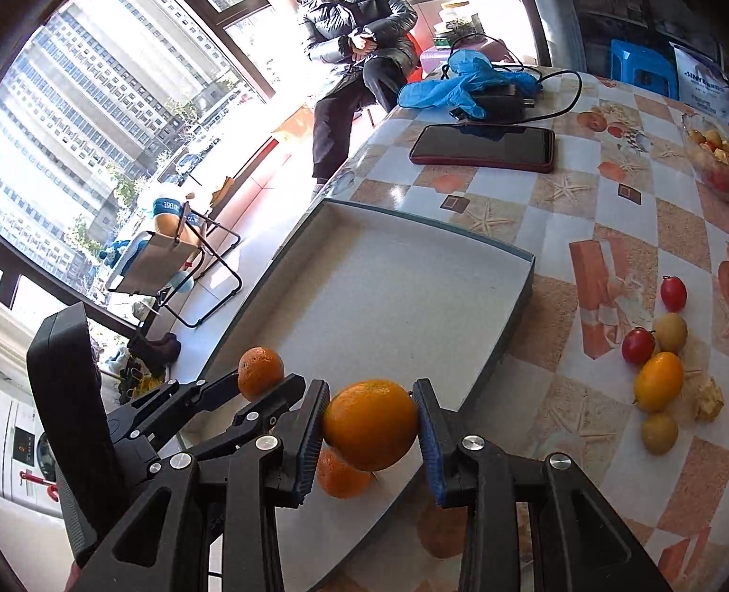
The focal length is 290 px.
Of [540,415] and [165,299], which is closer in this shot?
[540,415]

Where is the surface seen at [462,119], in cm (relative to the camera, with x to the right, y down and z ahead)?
(12.4, -23.0, 31.3)

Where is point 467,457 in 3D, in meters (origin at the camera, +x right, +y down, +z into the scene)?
(0.028, 0.044, 0.068)

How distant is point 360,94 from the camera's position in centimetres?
112.0

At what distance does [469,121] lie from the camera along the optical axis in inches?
12.00

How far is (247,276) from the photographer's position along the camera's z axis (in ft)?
4.366

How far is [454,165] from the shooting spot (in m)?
0.281

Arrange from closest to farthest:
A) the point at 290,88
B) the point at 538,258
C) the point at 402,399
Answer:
the point at 402,399 → the point at 538,258 → the point at 290,88

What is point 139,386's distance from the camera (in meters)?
1.211

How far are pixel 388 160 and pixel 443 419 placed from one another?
0.317m

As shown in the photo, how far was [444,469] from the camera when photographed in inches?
2.61

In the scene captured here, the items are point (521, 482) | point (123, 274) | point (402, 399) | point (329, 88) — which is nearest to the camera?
point (521, 482)

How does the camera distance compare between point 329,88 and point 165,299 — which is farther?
point 165,299

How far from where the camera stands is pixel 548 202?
0.209 meters

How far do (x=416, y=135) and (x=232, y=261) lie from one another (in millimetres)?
1369

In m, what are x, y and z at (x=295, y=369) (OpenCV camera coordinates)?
(-0.059, 0.063, 0.239)

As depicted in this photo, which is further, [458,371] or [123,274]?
[123,274]

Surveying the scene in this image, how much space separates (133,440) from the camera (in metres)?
0.111

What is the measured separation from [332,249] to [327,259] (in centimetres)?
1.2

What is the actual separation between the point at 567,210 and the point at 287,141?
5.787 feet

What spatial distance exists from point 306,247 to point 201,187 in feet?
6.137

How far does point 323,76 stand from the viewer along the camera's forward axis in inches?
42.21

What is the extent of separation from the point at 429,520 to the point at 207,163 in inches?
90.16
